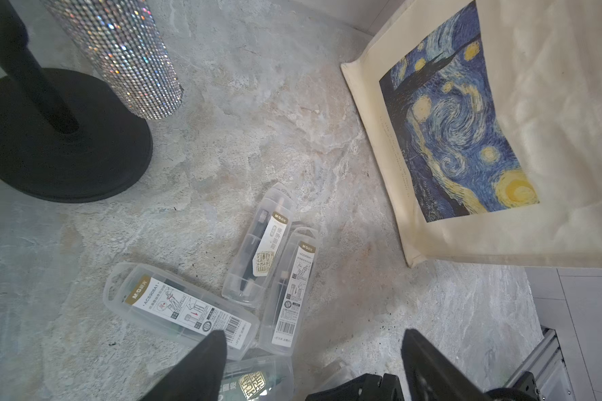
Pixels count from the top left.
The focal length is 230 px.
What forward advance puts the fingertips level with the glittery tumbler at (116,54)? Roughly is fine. 3 in
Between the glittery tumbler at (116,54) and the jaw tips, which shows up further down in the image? The jaw tips
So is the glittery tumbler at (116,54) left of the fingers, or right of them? Left
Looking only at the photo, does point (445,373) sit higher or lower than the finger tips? Lower
